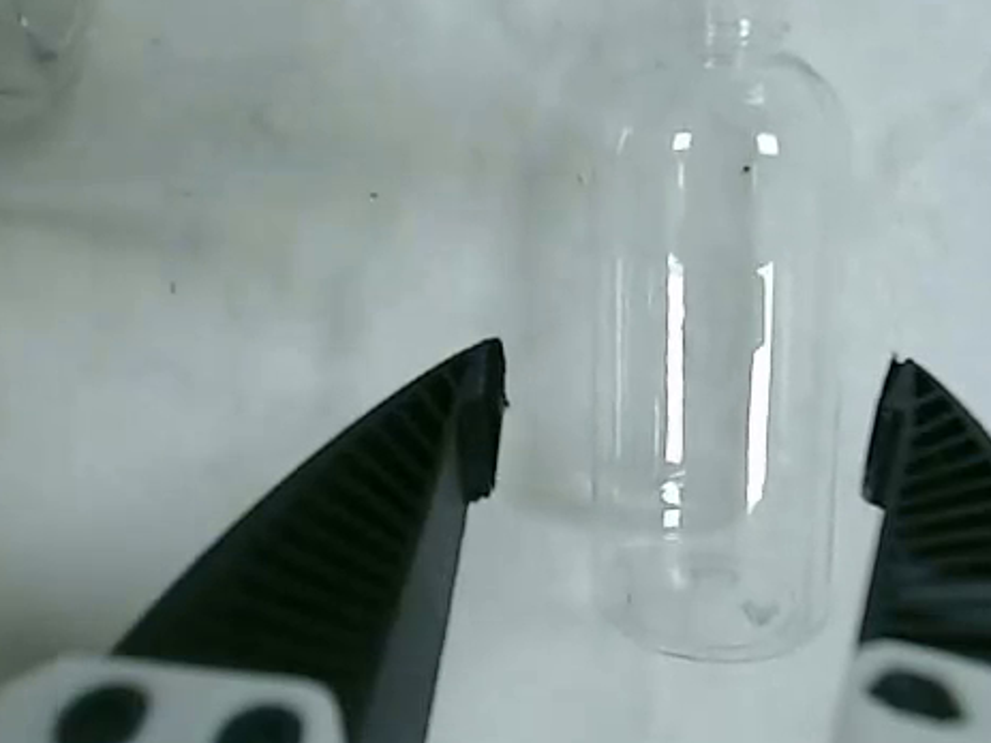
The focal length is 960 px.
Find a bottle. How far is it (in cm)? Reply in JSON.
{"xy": [722, 176], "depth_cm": 18.2}
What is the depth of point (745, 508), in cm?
19.5
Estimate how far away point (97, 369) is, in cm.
18.1
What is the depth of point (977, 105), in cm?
18.2
